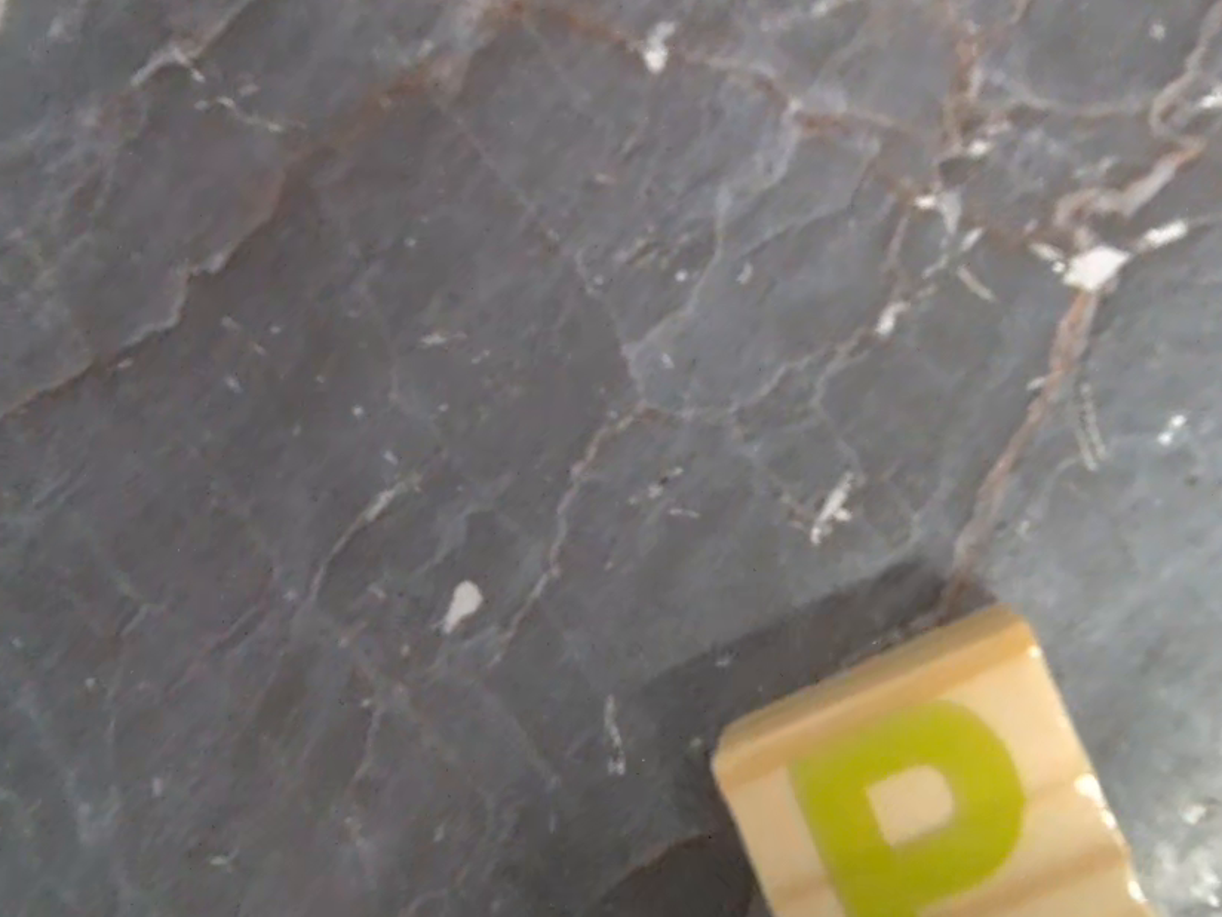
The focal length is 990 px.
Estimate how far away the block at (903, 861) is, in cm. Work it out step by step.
Physical size ≈ 3.0 cm
Edges: (775, 916), (1097, 781)
Size in pixels = √((1097 - 775)² + (916 - 781)²) = 349 px
Depth = focal length × physical size / size in pixels = 990 × 3.0 / 349 = 8.5 cm
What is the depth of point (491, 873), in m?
0.105
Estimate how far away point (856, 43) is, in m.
0.098
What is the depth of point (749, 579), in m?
0.101
